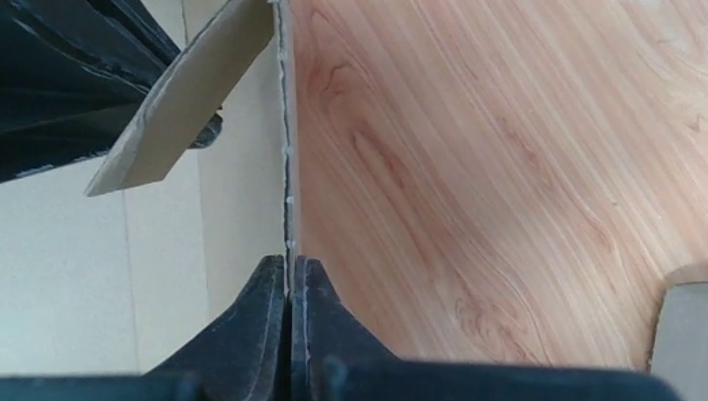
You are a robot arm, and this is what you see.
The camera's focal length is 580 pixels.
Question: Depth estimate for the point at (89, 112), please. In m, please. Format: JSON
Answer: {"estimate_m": 0.135}

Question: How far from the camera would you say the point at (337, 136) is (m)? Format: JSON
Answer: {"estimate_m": 0.382}

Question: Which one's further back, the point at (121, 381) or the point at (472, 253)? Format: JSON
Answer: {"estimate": "point at (472, 253)"}

